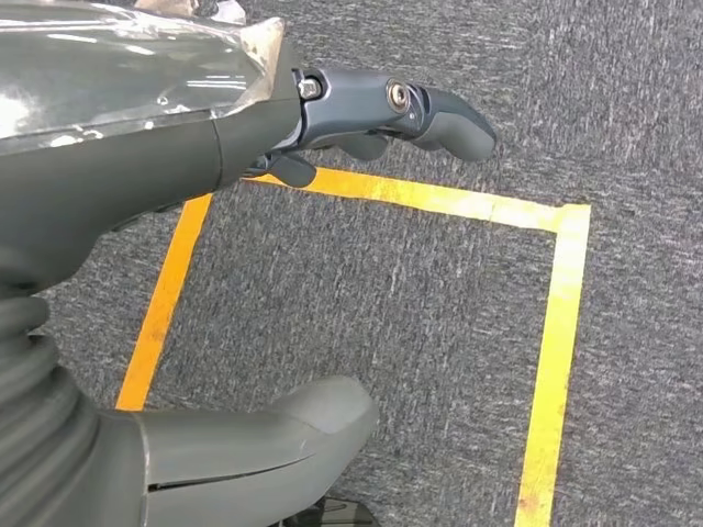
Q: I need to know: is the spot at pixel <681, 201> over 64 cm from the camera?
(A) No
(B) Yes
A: (A)
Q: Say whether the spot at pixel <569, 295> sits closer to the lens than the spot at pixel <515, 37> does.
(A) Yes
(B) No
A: (A)
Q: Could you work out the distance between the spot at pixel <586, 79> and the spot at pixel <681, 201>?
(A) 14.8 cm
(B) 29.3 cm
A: (A)
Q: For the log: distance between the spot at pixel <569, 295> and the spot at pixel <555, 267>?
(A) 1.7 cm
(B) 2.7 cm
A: (B)
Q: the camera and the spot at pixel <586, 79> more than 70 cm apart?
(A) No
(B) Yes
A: (A)
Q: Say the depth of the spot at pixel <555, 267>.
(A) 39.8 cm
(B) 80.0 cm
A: (A)
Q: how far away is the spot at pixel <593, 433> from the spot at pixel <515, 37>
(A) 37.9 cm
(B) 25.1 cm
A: (A)
